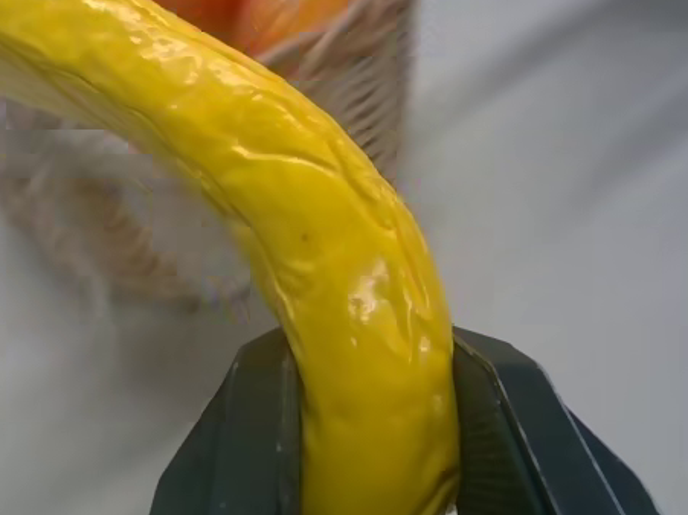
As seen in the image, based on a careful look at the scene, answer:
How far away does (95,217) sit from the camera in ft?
0.619

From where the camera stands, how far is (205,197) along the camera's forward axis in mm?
86

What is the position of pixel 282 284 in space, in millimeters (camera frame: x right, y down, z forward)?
(-8, 4, 80)

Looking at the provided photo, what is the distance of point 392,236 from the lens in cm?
8.3

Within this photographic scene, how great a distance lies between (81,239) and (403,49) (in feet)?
0.411

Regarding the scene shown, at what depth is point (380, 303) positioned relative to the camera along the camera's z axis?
78 mm

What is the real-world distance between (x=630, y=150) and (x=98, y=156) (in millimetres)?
230

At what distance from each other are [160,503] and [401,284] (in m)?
0.040

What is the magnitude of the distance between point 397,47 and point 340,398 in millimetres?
154

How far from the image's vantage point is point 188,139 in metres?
0.085

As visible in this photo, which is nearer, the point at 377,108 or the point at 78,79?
the point at 78,79

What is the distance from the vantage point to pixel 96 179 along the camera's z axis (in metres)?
0.175

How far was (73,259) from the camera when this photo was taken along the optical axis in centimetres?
20.8

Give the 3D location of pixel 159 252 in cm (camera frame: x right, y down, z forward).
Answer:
(-6.4, -0.2, 20.7)

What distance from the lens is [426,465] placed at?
74 millimetres

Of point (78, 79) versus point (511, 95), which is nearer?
point (78, 79)

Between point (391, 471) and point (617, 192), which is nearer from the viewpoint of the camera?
point (391, 471)
